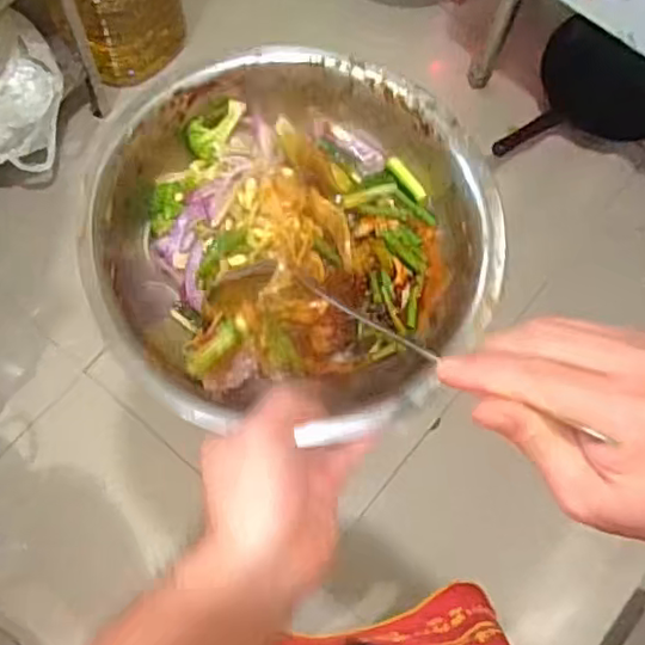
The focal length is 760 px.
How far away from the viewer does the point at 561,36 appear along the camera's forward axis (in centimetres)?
178.8

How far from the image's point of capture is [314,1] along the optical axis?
6.524 ft

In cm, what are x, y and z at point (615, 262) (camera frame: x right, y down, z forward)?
(72.3, -14.9, 188.5)

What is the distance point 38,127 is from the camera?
1.486 meters

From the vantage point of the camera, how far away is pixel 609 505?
0.327 metres

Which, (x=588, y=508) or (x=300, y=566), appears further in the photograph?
(x=300, y=566)

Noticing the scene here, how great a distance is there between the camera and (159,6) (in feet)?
5.444

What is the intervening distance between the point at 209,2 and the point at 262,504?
5.990 ft

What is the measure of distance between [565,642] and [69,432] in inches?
39.71

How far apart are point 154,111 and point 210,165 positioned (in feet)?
0.196

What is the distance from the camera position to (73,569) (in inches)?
57.10

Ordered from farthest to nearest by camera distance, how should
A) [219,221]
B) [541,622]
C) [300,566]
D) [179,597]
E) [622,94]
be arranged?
1. [622,94]
2. [541,622]
3. [219,221]
4. [300,566]
5. [179,597]

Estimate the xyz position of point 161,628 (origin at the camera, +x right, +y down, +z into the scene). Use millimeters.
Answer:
(-77, 147, 362)

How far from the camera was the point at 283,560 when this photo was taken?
1.302 ft

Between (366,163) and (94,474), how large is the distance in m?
1.094

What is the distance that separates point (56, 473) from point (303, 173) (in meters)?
1.102

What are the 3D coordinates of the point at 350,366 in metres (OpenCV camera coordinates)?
(0.019, 0.030, 0.518)

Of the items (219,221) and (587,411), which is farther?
(219,221)

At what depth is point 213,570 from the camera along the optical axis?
38.2 cm

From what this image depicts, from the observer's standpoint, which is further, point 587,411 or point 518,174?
point 518,174

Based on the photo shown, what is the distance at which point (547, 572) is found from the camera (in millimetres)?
1405

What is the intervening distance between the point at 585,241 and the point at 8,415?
1409 mm

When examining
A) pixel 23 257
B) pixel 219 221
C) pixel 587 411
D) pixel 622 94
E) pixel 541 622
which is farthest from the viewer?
pixel 622 94
